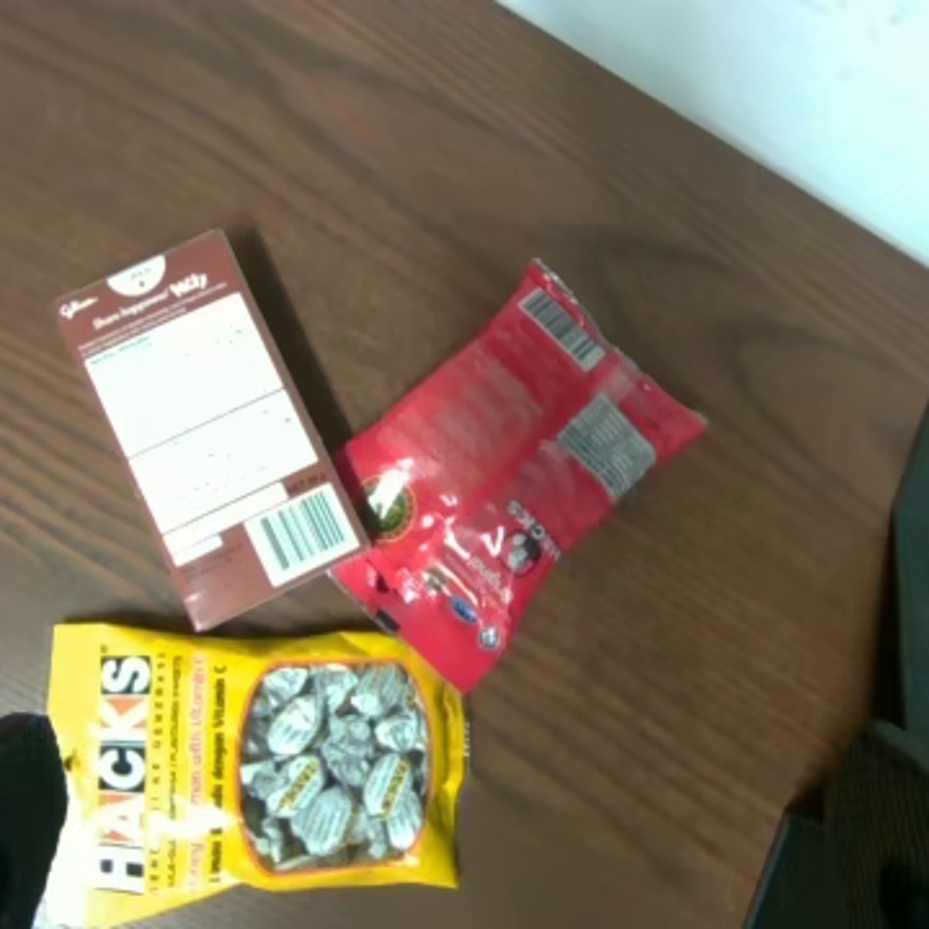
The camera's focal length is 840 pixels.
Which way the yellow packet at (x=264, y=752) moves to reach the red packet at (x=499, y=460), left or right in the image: right.
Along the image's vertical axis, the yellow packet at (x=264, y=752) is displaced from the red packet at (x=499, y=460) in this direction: down.
